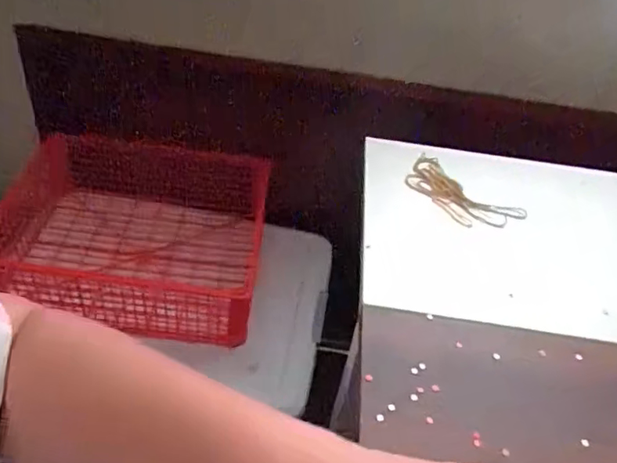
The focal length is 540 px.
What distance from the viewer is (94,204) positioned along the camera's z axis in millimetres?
1094

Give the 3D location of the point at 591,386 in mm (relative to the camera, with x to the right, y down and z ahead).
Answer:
(234, 128, 456)

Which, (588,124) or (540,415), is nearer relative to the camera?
(540,415)

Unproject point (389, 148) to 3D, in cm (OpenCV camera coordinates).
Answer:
(10.7, -11.0, 71.3)

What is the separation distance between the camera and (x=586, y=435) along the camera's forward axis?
421 millimetres

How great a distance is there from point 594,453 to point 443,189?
12.64 inches

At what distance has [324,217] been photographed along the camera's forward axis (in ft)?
3.659

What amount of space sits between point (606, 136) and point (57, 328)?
3.423 ft

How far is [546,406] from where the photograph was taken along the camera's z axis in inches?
17.09

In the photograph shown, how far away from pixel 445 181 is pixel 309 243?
559 mm

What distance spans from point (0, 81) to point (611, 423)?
32.43 inches

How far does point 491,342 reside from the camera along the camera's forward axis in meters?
0.480

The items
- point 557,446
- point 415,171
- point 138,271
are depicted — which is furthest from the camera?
point 138,271

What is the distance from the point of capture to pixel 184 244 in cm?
109.2

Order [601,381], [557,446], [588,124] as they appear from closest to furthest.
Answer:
1. [557,446]
2. [601,381]
3. [588,124]

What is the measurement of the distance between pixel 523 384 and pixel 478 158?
0.344m

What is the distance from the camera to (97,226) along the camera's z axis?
1.102 meters

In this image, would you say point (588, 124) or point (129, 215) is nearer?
point (588, 124)

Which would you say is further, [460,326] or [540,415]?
[460,326]

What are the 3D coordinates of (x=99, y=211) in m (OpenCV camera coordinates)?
(-0.429, -0.042, 1.096)

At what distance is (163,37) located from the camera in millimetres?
429

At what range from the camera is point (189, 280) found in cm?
109.5

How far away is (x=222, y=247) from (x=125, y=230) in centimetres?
20.6
